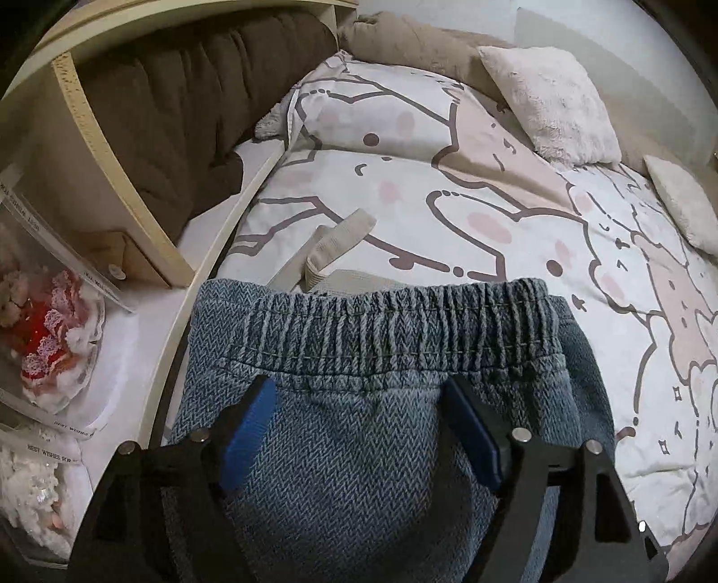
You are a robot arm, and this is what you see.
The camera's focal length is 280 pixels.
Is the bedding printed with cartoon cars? No, with cartoon animals.
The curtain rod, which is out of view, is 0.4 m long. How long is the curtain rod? The curtain rod is 0.4 m long.
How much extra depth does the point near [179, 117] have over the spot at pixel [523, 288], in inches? Roughly 2.6 inches farther from the camera.
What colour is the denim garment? The denim garment is blue.
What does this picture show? A gripper is at a denim garment with a gathered waist, in front of a bed with cartoon-print bedding and fluffy pillows, next to a shelf with wrapped decorative items.
